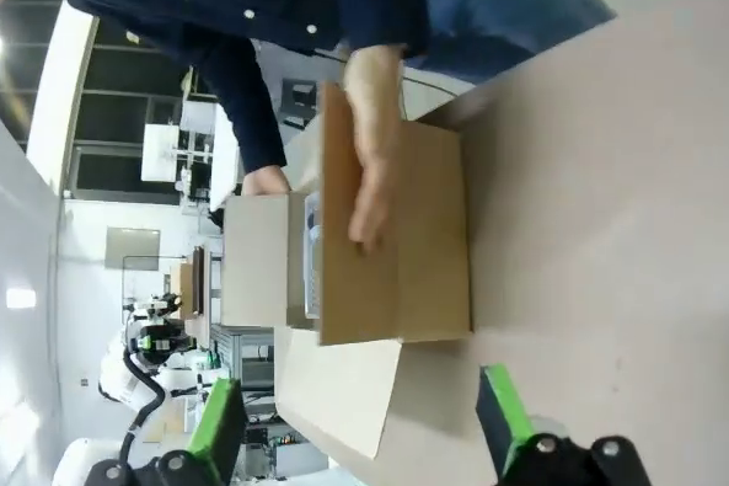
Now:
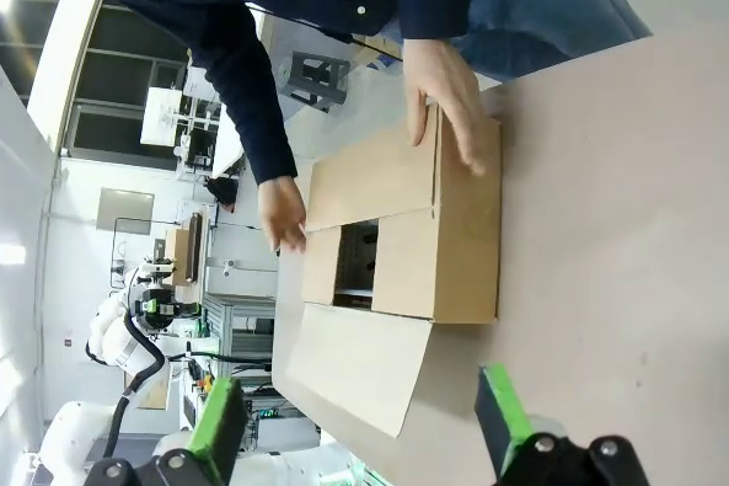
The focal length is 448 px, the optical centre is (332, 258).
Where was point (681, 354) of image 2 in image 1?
[657, 355]
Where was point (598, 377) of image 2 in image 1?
[575, 384]
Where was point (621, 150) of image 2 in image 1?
[579, 148]
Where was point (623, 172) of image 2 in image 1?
[583, 171]
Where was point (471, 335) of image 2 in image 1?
[448, 350]
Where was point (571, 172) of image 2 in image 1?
[531, 177]
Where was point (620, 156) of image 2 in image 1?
[578, 155]
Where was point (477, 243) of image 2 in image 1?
[445, 257]
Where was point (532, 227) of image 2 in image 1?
[500, 236]
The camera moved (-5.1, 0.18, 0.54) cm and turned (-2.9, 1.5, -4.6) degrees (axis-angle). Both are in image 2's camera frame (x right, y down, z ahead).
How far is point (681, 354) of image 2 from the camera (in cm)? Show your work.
In image 1: (657, 355)
Lens distortion: too large to triangulate
Depth ≈ 29.4 cm
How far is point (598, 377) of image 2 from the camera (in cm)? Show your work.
In image 1: (575, 384)
Lens distortion: too large to triangulate
Depth ≈ 37.7 cm
